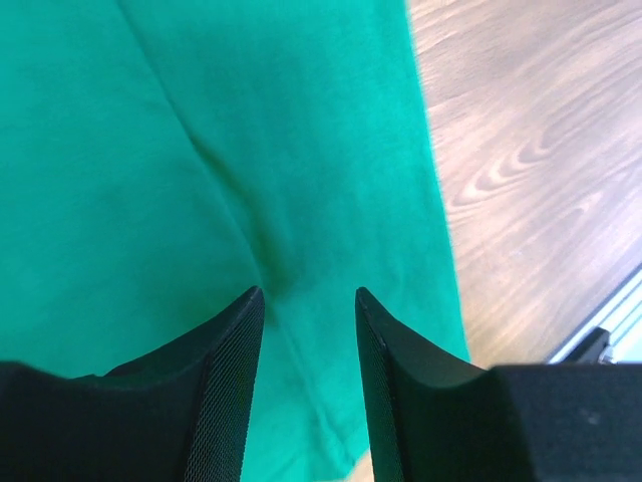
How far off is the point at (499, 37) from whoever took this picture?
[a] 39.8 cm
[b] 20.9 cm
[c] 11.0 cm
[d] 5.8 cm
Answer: b
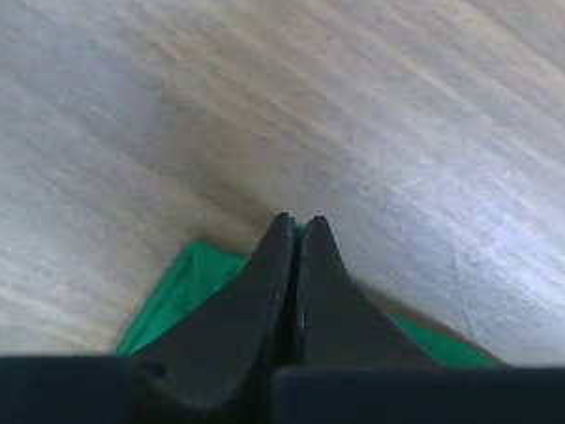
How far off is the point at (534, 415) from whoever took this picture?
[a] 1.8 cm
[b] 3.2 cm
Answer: b
